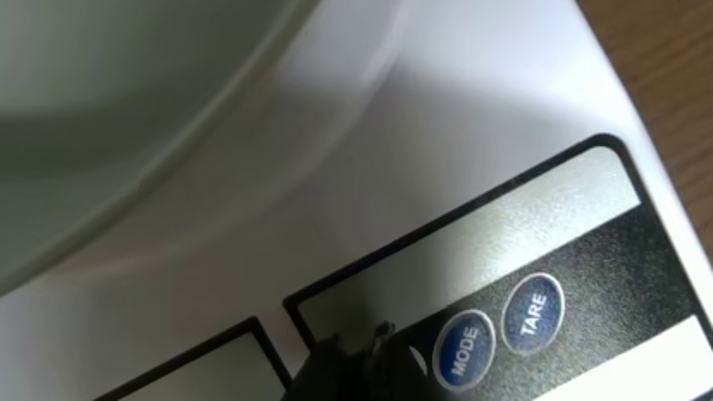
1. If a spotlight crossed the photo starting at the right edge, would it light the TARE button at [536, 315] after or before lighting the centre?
before
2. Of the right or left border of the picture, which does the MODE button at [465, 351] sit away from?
left
